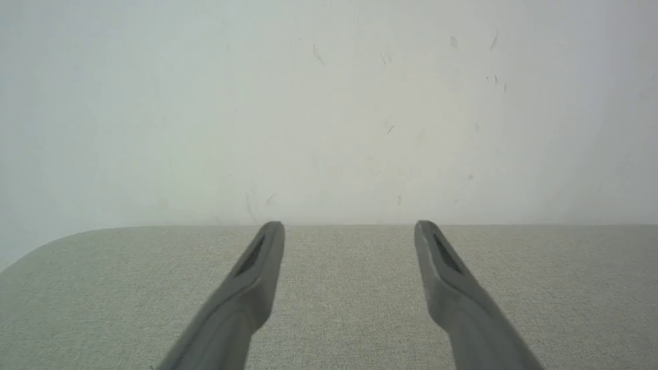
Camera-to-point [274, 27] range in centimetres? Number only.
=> 46.1
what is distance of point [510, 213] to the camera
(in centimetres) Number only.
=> 59.6
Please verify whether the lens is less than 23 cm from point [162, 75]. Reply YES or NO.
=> NO.
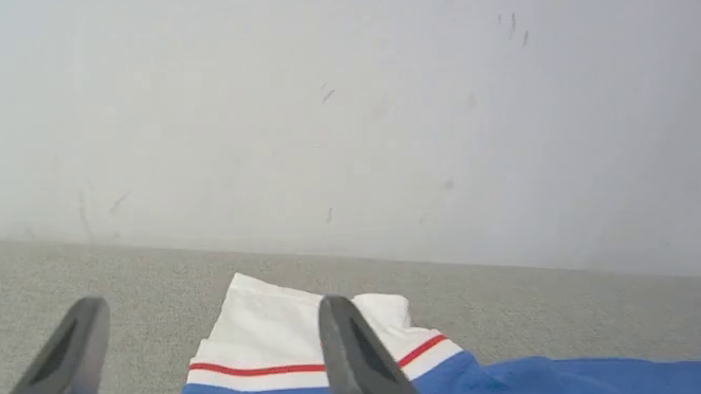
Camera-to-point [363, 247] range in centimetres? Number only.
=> 62.5
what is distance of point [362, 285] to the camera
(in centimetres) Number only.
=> 42.7
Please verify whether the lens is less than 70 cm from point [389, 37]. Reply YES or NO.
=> YES.
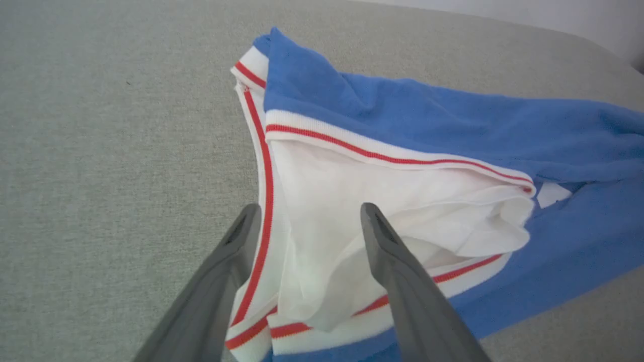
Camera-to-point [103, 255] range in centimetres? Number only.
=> 12.5
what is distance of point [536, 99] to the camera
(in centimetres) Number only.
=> 22.0
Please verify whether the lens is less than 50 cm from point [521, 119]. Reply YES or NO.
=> YES.
